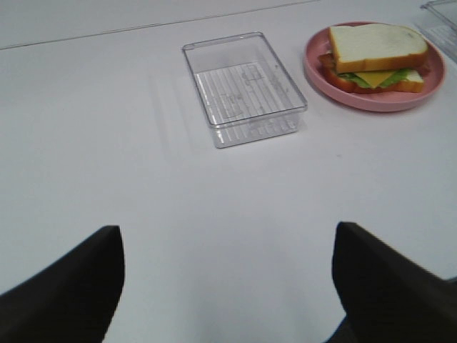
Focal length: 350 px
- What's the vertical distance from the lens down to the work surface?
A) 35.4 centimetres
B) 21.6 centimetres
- A
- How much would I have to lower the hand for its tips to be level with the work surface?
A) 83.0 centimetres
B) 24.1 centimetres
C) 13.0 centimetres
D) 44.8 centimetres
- B
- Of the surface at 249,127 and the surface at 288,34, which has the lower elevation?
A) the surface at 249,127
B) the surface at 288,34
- B
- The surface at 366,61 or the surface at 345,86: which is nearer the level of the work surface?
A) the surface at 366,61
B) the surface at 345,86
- B
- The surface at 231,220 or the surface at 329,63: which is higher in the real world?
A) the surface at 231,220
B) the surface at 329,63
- B
